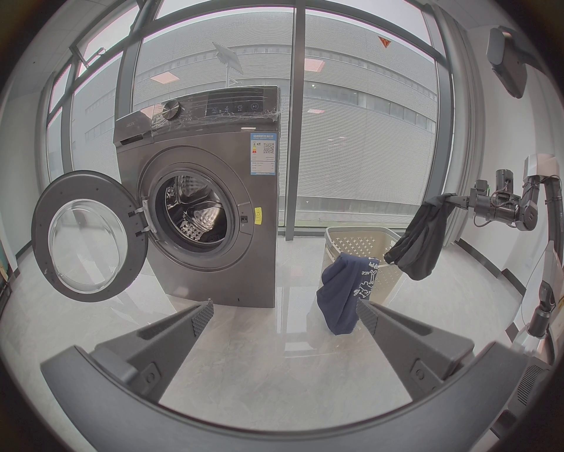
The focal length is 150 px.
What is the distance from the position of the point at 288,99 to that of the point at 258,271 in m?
1.10

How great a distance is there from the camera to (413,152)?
3.522 ft

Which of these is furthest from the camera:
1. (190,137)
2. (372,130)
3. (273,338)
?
(372,130)

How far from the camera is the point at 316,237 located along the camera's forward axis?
130.8 centimetres

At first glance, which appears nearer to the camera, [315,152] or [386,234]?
[386,234]

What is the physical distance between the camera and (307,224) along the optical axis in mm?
1369

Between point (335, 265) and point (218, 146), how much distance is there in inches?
20.18

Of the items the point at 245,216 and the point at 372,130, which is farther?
the point at 372,130

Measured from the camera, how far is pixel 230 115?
1.044 ft

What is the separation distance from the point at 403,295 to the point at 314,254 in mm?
652

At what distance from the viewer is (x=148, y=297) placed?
2.064 feet

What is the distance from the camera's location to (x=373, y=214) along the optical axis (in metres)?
1.35

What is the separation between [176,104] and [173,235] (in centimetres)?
46.1

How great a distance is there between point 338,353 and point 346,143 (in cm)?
132.8

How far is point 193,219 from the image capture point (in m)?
0.79

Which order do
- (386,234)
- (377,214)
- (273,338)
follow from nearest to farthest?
(273,338) → (386,234) → (377,214)

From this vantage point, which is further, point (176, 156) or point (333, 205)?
point (333, 205)

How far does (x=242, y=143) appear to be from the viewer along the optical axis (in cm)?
36.2

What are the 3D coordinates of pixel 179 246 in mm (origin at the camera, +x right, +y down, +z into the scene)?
(-390, 80, 520)

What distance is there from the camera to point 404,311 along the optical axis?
2.011 ft

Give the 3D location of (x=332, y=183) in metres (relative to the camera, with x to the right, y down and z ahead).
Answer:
(0.423, -0.349, 1.209)

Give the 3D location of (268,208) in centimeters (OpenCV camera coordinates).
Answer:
(-3.7, -5.1, 44.5)

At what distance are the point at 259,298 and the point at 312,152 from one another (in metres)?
1.05
